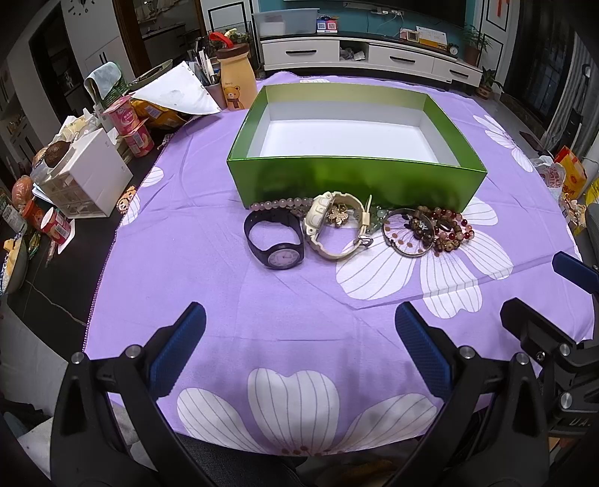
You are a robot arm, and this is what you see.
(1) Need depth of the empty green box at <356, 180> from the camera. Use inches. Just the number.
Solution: 8.4
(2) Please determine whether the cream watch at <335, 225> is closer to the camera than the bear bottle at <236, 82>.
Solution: Yep.
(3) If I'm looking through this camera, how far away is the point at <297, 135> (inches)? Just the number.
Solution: 13.2
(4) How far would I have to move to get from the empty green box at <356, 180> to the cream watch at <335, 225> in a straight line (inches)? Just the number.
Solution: 2.1
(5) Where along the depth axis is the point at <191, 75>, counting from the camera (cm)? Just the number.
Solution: 36.3
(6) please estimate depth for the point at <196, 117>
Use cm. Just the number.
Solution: 39.9
